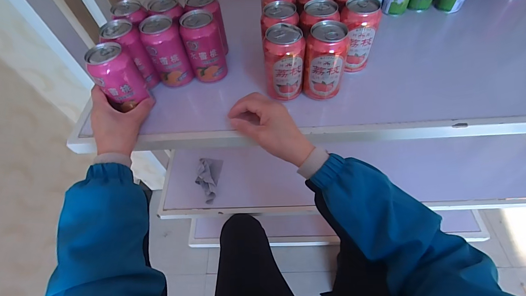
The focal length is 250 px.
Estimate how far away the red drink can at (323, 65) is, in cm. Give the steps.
Edge pixels: (328, 20), (322, 100)
Physical size ≈ 12.9 cm
Size in pixels = √((328 − 322)² + (100 − 20)²) = 80 px
Depth = focal length × physical size / size in pixels = 250 × 12.9 / 80 = 40.3 cm
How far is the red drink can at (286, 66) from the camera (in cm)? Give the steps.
Edge pixels: (284, 22), (284, 101)
Physical size ≈ 12.7 cm
Size in pixels = 101 − 22 = 79 px
Depth = focal length × physical size / size in pixels = 250 × 12.7 / 79 = 40.2 cm
